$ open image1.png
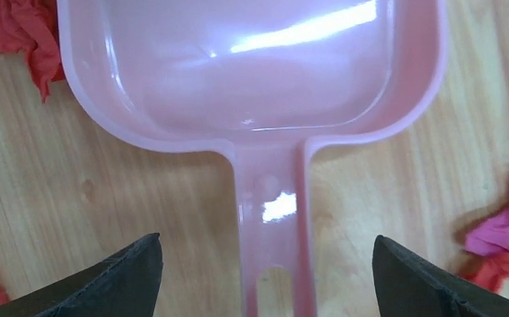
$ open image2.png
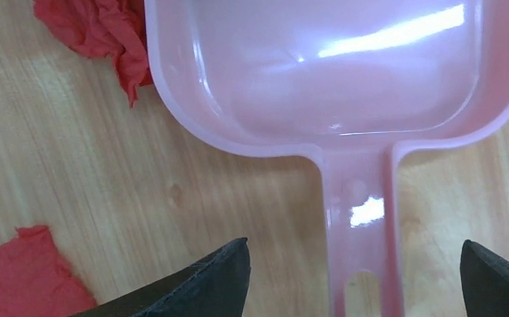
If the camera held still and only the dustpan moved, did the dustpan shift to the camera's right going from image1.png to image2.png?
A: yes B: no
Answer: A: yes
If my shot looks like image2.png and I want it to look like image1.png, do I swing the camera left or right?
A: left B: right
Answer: B: right
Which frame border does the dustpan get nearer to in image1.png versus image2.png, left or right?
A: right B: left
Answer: B: left
